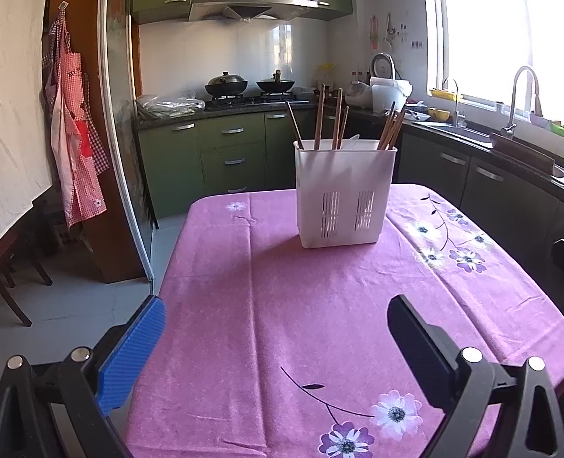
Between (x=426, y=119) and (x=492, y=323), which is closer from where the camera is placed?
(x=492, y=323)

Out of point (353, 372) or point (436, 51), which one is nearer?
point (353, 372)

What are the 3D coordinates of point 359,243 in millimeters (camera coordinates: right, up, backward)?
(126, -24, -424)

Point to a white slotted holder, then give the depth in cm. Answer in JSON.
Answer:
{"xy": [345, 195], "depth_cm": 37.3}

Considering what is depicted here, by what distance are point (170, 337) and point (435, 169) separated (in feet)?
3.762

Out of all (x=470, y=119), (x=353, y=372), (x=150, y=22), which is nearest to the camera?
(x=353, y=372)

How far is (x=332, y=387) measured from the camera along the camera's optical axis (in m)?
0.222

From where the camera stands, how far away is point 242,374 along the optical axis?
23.8 centimetres

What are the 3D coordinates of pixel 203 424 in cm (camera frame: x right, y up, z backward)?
(-6.9, -17.6, -18.7)

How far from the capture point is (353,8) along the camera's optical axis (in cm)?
164.0

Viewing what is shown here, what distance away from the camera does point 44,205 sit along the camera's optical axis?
1420mm

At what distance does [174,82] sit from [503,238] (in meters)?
2.340

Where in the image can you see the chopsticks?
(338, 119)

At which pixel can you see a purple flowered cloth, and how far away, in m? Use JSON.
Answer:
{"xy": [279, 309], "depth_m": 0.315}

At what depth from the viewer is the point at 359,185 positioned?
36.7 centimetres

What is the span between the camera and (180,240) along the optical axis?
0.447 meters

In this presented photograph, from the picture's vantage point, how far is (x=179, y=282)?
0.355 m

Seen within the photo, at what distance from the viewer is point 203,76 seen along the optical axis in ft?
6.173

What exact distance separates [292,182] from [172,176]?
3.000 ft

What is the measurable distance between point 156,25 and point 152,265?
1.883m
